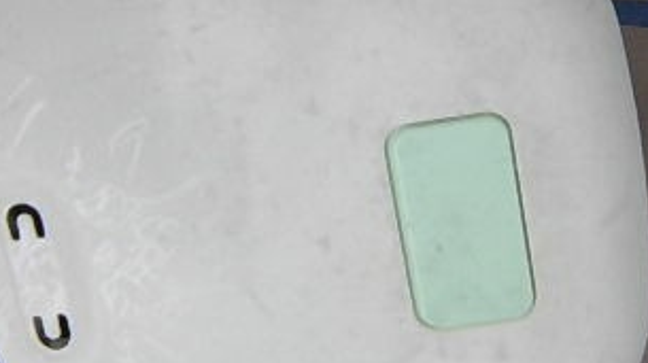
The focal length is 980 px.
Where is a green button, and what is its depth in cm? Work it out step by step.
Position in the image: (453, 168)
Opposite edges: (445, 119), (475, 322)
Apparent size = sqrt((475 - 445)^2 + (322 - 119)^2) = 205 px
Physical size ≈ 4.4 cm
Distance = focal length * physical size / apparent size = 980 * 4.4 / 205 = 21.0 cm
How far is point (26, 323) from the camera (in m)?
0.21
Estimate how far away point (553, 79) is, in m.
0.20
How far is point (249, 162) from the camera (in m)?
0.20
